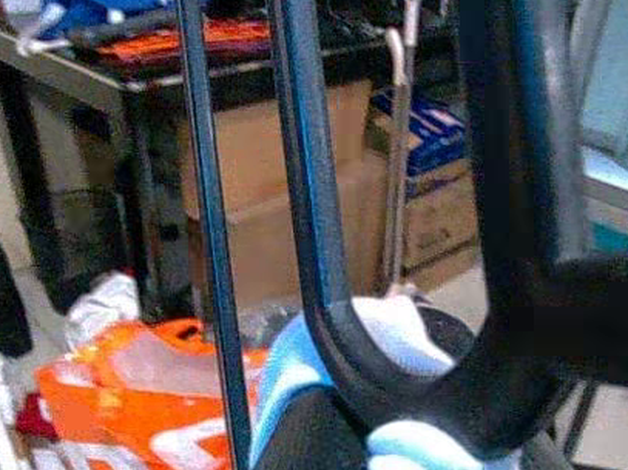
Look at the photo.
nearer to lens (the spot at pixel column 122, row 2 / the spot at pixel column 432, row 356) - the spot at pixel column 432, row 356
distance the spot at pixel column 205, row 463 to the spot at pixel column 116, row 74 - 63.7 cm
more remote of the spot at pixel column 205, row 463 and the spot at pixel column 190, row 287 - the spot at pixel column 190, row 287
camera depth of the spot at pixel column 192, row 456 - 97.1 cm
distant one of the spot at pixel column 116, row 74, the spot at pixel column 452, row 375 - the spot at pixel column 116, row 74
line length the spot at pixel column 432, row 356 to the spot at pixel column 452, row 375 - 1.4 cm
